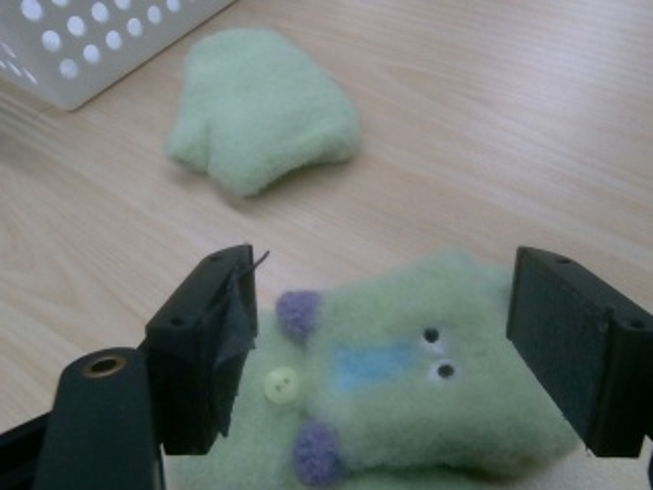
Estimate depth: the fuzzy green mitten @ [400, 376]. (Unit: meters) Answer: Roughly 0.134 m.
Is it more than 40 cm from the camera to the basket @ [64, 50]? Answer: no
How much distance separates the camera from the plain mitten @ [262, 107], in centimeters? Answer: The plain mitten @ [262, 107] sits about 20.9 cm away.
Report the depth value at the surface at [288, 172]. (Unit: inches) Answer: Roughly 8.3 in.
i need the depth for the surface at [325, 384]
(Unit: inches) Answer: Looks like 5.6 in.
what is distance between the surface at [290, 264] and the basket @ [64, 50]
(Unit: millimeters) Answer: 169 mm
